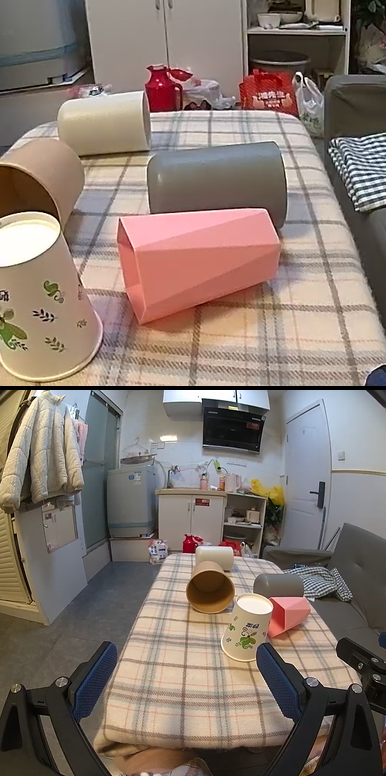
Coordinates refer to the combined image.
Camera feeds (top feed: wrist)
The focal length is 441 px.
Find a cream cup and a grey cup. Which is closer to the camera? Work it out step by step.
Cream cup: pixel (105, 123), depth: about 47.7 cm
Grey cup: pixel (217, 187), depth: about 31.9 cm
Depths: 31.9 < 47.7
Closer: grey cup
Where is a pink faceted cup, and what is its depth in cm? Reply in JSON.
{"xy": [198, 266], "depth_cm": 25.9}
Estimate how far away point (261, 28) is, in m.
1.83
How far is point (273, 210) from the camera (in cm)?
32.2
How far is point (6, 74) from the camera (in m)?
1.86
